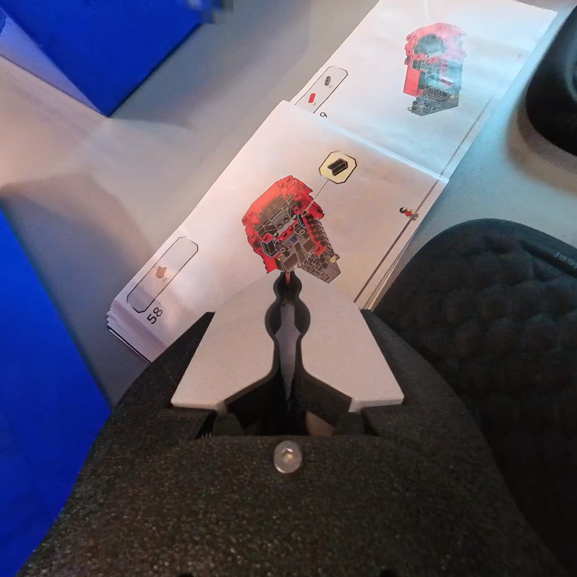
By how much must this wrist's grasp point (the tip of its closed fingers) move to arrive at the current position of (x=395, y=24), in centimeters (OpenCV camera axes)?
(8.8, -20.7, 5.4)

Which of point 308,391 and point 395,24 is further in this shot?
point 395,24

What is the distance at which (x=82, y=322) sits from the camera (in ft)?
0.50

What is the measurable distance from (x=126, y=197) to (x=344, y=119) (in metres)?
0.17

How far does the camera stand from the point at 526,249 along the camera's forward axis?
124mm

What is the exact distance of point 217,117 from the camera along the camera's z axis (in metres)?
0.19

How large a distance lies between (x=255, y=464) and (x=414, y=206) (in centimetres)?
16.2

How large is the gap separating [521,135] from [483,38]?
0.09 m

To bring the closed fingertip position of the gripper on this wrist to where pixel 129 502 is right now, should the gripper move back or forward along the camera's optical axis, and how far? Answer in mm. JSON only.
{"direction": "back", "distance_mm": 100}

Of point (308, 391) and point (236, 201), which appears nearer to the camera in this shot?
point (308, 391)

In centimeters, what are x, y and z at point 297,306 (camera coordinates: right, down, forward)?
(0.4, 0.7, 10.1)

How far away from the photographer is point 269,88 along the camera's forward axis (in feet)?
0.63

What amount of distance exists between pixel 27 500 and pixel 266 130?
246 mm

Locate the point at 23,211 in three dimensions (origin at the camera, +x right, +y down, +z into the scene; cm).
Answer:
(-19.4, -5.6, 17.7)

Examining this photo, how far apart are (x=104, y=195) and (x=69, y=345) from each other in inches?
4.26

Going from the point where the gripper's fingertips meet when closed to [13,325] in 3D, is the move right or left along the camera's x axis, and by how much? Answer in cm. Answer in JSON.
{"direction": "left", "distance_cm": 12.9}

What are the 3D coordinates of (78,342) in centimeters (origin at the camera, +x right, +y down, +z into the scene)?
(-12.8, 3.3, 14.8)

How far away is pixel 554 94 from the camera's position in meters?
0.15

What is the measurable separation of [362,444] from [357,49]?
26.9cm

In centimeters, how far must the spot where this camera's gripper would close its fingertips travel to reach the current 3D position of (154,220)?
10.3

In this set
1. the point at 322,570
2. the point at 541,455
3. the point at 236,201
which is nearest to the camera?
the point at 322,570

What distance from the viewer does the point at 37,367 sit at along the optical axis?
0.11 m

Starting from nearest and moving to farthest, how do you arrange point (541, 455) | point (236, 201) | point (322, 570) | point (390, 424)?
point (322, 570) → point (390, 424) → point (541, 455) → point (236, 201)

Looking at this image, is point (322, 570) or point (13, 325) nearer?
point (322, 570)

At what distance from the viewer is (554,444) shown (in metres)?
0.10

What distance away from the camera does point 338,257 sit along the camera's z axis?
14.9cm

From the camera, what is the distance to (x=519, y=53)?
180 millimetres
